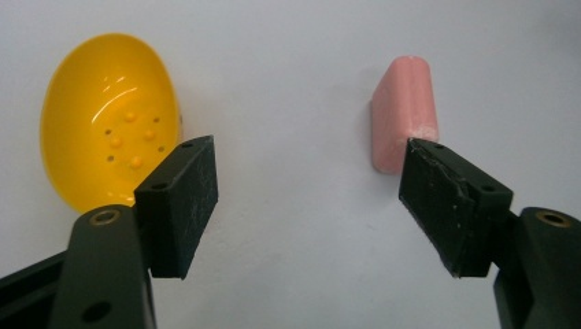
Query: how much farther is the point at (443, 106) compared to the yellow egg-shaped plastic shell @ (108, 119)
A: 7.2 cm
B: 15.4 cm
Result: A
Query: Checking: how far is the yellow egg-shaped plastic shell @ (108, 119) from the point at (252, 143)?
A: 2.4 cm
B: 10.1 cm
C: 4.9 cm
D: 1.2 cm
Result: B
Query: Is the point at (162, 200) further away from the camera than the point at (422, 114)?
A: Yes
B: No
Result: B
Query: distance from camera to the pink rounded block @ (403, 108)?
A: 42.8 cm
B: 20.2 cm
Result: B
Query: What's the depth to the point at (203, 29)?
A: 18.0 cm
B: 28.3 cm
Result: B
